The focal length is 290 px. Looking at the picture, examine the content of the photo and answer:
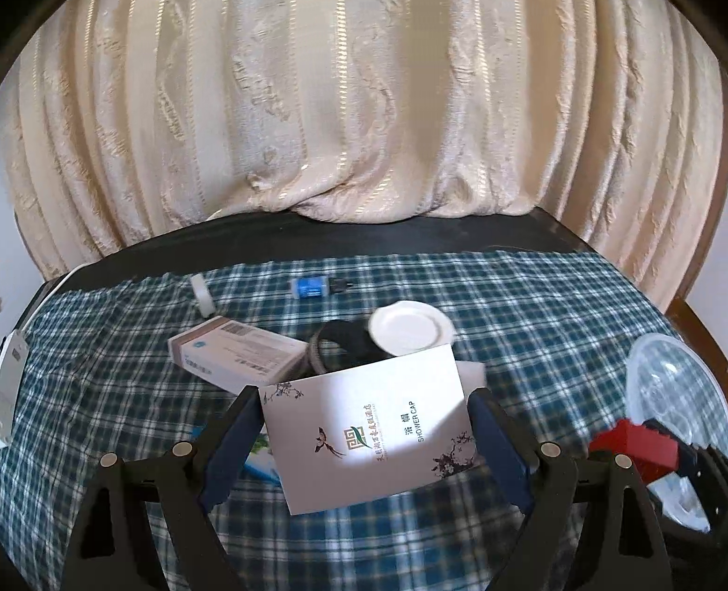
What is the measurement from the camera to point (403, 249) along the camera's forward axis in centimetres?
35.6

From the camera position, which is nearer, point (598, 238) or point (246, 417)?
point (246, 417)

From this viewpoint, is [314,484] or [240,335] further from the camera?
[240,335]

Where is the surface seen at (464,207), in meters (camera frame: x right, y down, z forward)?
(0.161, -0.143, 0.432)

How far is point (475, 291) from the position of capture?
0.292m

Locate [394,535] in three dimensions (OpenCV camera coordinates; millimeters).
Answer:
(17, 135, 121)

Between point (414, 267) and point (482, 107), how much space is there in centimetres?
29.3

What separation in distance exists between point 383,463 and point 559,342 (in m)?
0.229

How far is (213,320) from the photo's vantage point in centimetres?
23.0

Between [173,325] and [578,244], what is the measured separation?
609 mm

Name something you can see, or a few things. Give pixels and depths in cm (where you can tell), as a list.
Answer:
- white shower cap packet (369, 424): 9.9 cm
- white medicine box (234, 351): 18.6 cm
- bowl (678, 391)
- brick (631, 445)
- black striped band (332, 344)
- checked tablecloth (528, 316): 26.0 cm

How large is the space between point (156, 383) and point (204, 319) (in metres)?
0.084

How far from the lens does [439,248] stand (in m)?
0.361

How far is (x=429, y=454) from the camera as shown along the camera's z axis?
0.097m

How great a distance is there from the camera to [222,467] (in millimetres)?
67

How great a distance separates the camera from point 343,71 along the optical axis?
310 mm

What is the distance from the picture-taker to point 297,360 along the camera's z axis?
0.636 feet

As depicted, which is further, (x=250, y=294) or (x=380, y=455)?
(x=250, y=294)
